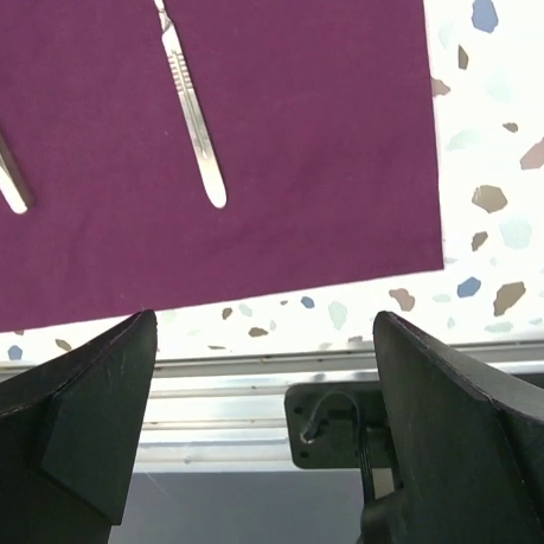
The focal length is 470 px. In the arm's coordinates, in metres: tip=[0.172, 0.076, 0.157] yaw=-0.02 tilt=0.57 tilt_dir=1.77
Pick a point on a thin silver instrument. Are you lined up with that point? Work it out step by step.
Thin silver instrument: at (181, 76)
Where the gripper would land: (299, 219)
Error right in the picture ≈ -0.069 m
Error up in the picture ≈ 0.084 m
Picture right, in the arm's axes = (cos(yaw), sin(yaw)) = (cos(-0.02), sin(-0.02)) = (1.000, -0.020)
Picture up, in the arm's axes = (-sin(yaw), cos(yaw)) = (0.020, 1.000)
Move = error right × picture right + error up × picture up = -0.069 × (1.000, -0.020) + 0.084 × (0.020, 1.000) = (-0.067, 0.085) m
Target = tip + move = (0.172, 0.076) + (-0.067, 0.085) = (0.105, 0.161) m
Length of the move = √((-0.067)² + 0.085²) = 0.108 m
Lined up (within 0.02 m)? 0.108 ≥ 0.02, so no
